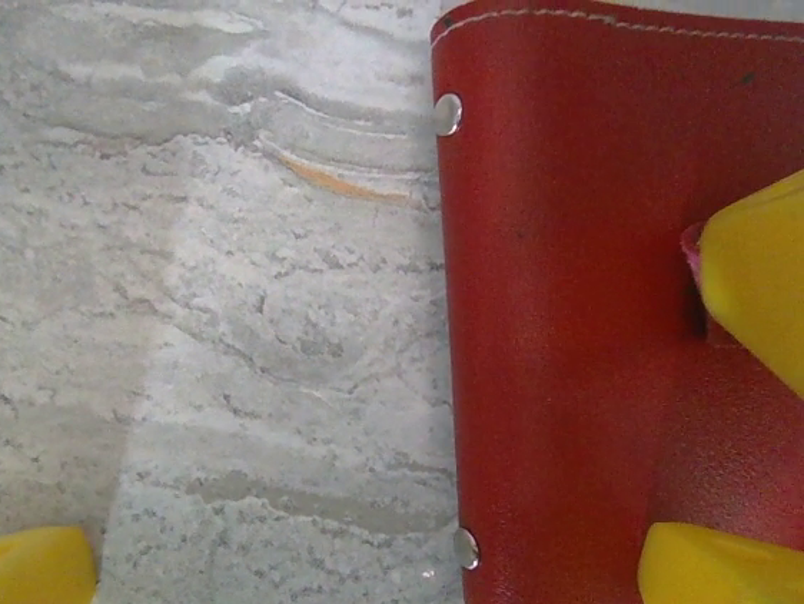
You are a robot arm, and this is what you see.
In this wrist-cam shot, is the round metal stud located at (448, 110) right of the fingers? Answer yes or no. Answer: Yes.
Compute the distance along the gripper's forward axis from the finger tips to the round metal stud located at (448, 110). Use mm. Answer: Around 28 mm.
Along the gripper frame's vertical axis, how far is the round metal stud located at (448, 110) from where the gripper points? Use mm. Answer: Up 67 mm.
